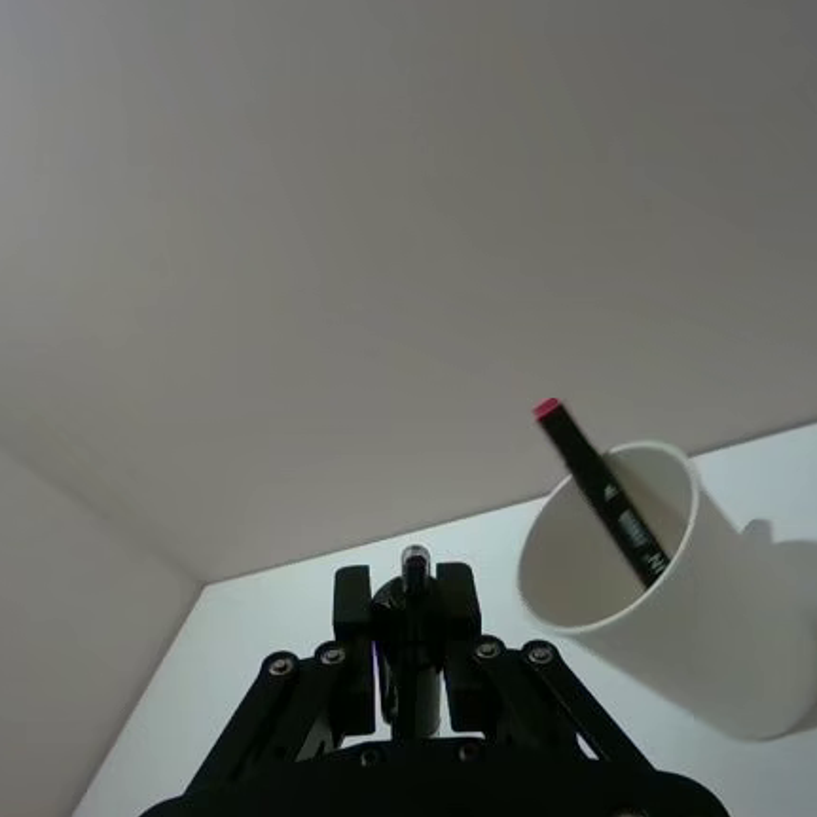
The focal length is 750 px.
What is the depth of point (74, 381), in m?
0.681
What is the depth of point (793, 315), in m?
0.369
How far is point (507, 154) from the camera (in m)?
0.352
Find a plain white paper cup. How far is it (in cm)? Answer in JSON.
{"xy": [717, 637], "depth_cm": 28.5}
